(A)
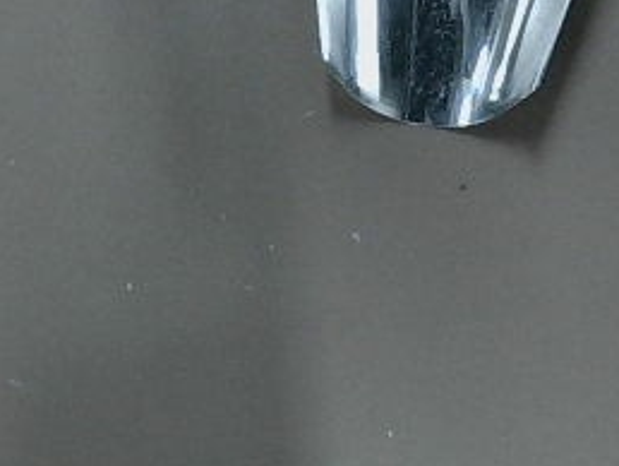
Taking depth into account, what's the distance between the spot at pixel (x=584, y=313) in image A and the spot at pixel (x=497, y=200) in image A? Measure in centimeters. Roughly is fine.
5 centimeters

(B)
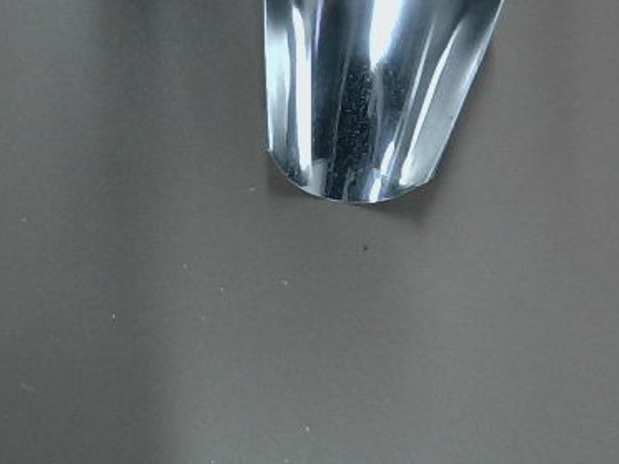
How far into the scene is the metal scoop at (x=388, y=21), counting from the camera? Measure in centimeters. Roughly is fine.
32 centimeters

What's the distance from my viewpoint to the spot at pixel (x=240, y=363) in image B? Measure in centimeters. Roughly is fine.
33 centimeters

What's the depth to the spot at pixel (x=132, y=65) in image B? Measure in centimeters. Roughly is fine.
33 centimeters

